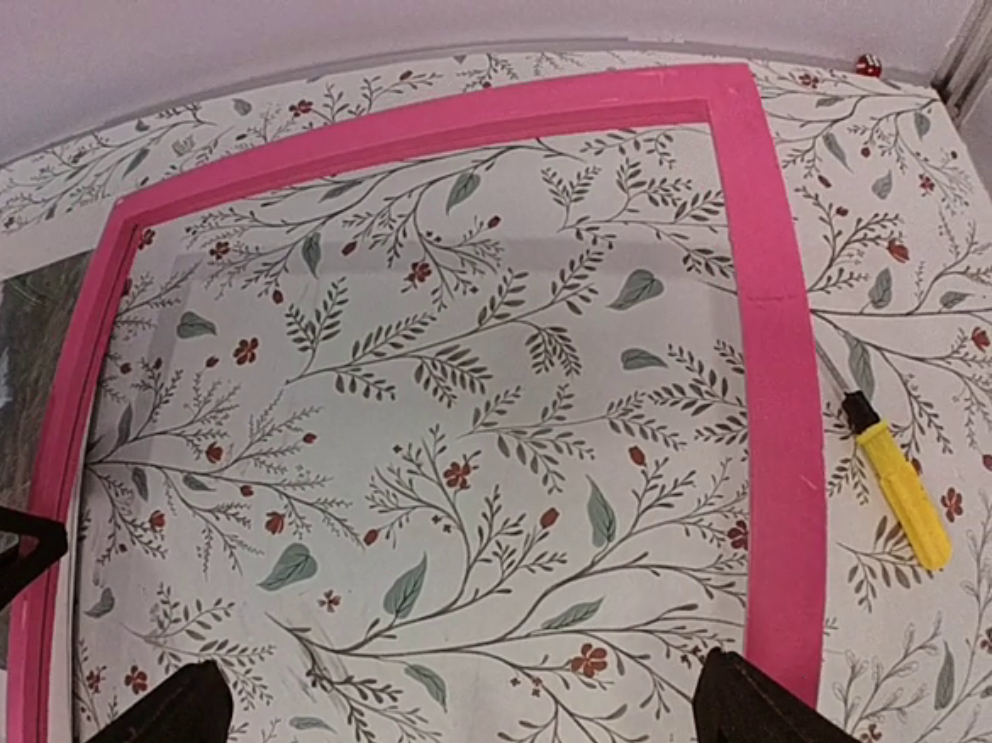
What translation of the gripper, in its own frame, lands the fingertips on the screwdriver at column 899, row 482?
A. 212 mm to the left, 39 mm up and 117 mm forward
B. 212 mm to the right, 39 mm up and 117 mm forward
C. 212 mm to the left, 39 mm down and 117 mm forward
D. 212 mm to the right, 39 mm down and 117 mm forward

D

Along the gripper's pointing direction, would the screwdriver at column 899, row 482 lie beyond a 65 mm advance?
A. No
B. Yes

B

